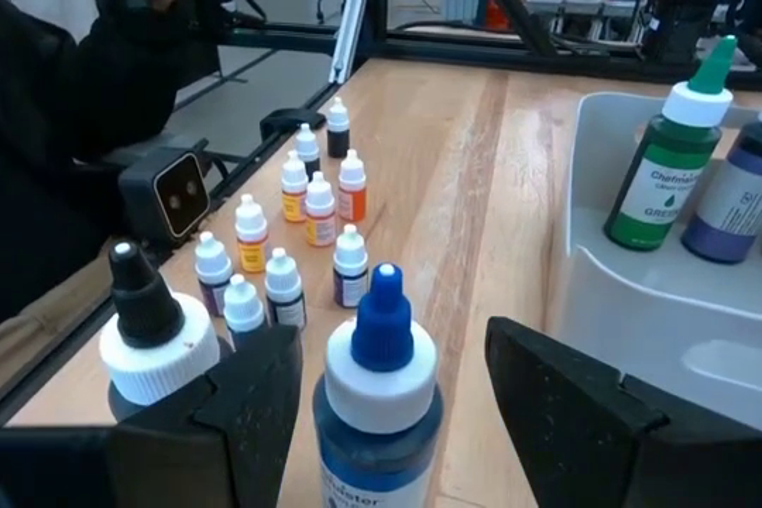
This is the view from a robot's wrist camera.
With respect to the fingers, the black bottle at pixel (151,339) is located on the left.
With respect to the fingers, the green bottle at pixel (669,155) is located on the right.
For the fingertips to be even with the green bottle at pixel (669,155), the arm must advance 15.3 centimetres.
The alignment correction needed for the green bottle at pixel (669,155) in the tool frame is 16.1 centimetres to the right and 2.1 centimetres up.
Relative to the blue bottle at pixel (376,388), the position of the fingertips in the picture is higher.
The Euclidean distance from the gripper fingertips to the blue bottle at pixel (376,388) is 1.4 centimetres.
